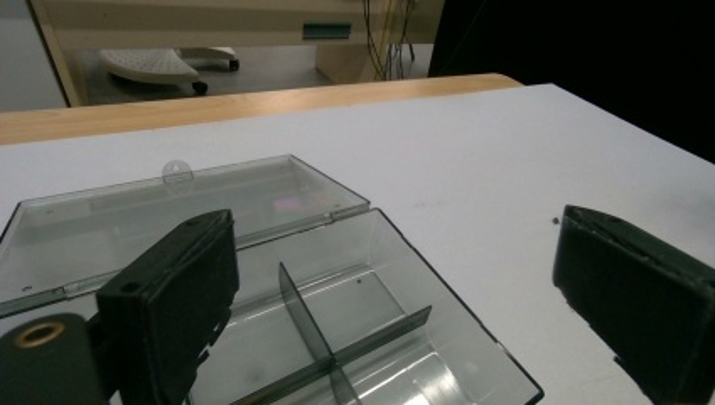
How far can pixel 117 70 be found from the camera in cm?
153.8

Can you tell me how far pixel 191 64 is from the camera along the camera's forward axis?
1879 millimetres

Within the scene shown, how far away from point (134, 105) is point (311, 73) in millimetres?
1846

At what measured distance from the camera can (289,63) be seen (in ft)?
7.129

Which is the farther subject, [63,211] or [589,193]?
[589,193]

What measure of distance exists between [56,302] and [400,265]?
0.513 feet

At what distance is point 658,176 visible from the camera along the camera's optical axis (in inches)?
16.07

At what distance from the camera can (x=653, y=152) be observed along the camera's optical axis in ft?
1.500

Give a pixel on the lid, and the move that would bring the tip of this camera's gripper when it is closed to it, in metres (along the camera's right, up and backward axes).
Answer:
(184,210), offset (-0.127, 0.002, -0.135)

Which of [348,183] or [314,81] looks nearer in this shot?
[348,183]

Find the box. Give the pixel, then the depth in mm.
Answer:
(338,321), 203 mm

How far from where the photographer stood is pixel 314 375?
6.59 inches

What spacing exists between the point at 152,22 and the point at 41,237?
1.212 m

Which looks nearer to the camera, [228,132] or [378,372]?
[378,372]

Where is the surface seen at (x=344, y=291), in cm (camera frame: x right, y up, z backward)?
(-0.8, -5.3, -21.9)

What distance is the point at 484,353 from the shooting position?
0.165 metres

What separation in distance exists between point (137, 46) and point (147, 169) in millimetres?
1158

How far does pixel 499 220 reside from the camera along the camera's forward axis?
0.984ft

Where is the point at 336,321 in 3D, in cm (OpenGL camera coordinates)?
(-1.2, -6.6, -20.3)
